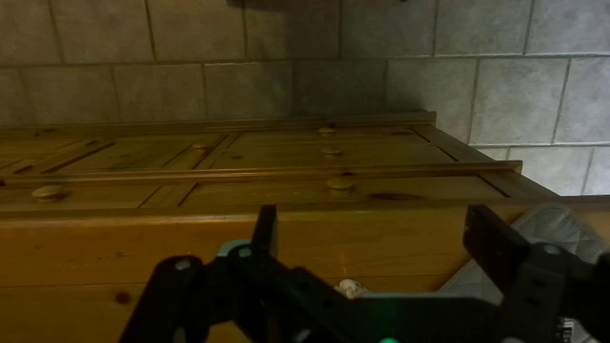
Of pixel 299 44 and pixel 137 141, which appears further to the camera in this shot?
pixel 299 44

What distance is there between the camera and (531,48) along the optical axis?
1.20 meters

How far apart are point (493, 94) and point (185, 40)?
1087 millimetres

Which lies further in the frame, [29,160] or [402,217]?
[29,160]

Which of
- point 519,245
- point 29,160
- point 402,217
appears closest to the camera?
point 519,245

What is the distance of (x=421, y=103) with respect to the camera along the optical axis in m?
1.26

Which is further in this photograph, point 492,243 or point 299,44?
point 299,44

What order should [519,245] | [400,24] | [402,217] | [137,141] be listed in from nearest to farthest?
[519,245] < [402,217] < [137,141] < [400,24]

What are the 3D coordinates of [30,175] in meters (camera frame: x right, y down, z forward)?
(-0.556, 0.004, 0.704)

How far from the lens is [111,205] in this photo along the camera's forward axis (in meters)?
0.57

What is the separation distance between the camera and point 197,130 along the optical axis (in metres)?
1.16

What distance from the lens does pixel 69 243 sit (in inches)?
16.30

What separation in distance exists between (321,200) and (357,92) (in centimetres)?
76.4

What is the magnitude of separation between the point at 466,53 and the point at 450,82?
0.349 ft

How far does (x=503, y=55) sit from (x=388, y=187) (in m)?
0.91

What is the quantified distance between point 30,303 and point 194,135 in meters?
0.73

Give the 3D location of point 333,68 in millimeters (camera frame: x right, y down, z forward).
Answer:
(93, -360, 1203)

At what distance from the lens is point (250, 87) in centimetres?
121.7

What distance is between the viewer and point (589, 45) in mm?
1199

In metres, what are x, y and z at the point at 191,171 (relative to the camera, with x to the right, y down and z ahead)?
(-0.230, -0.004, 0.700)

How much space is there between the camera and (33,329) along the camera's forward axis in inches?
17.88

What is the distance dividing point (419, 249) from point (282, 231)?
0.17 m

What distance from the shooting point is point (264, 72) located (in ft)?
3.94
